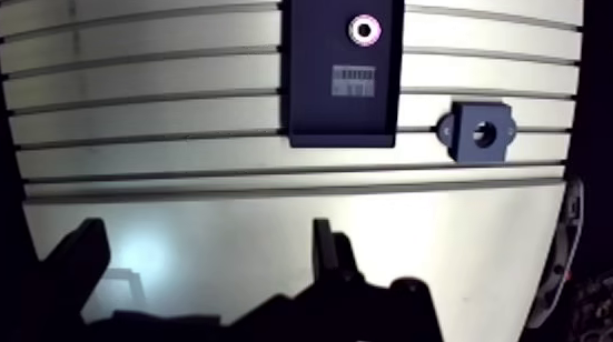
**Question:** How far into the scene is the point at (194,293), counting from the camera? Reply in plain English.
**Answer:** About 57.1 cm.

**Question:** Give me the depth of the point at (408,30). Reply in plain English.
**Answer:** Looks like 47.8 cm.

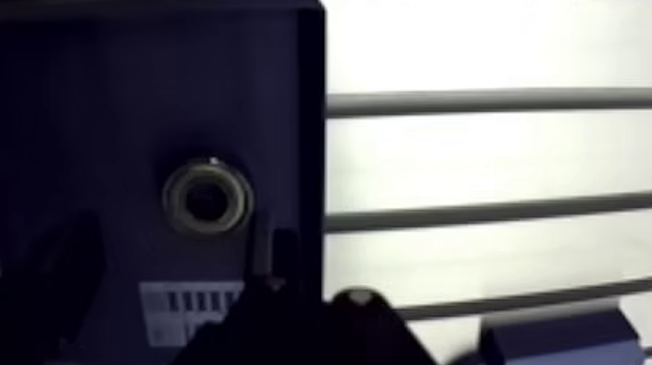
**Question:** How far into the scene is the point at (58,119), counting from the camera? Reply in plain English.
**Answer:** About 21.4 cm.

**Question:** Give me the depth of the point at (505,207). Reply in plain English.
**Answer:** Looks like 26.0 cm.

